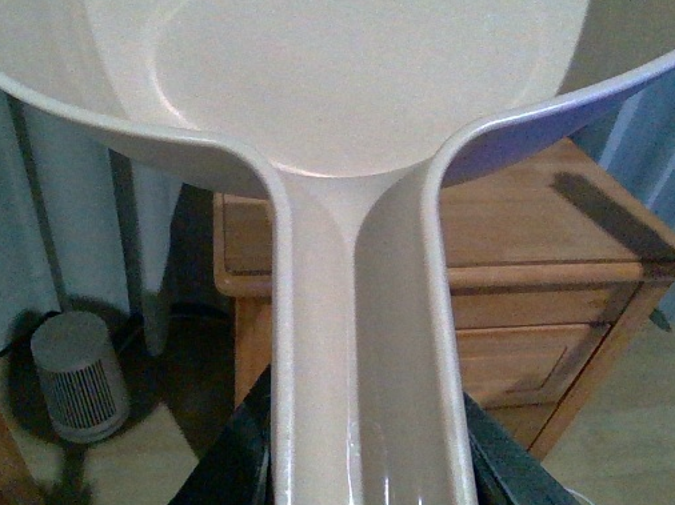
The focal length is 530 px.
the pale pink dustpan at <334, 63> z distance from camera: 171mm
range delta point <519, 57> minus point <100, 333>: -634mm
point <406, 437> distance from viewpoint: 79mm
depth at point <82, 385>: 766mm
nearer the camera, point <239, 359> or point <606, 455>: point <239, 359>
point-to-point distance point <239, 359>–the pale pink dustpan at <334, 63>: 438mm
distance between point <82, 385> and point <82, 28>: 719mm
